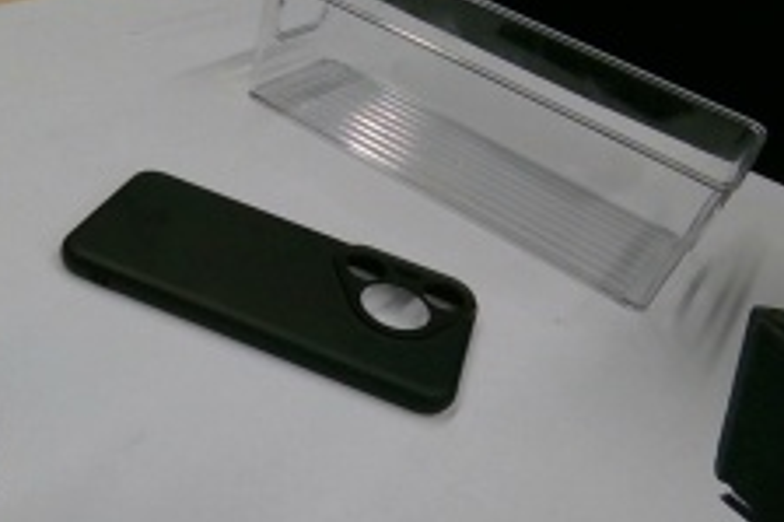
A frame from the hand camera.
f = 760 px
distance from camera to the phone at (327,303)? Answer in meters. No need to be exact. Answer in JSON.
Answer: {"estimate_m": 0.31}
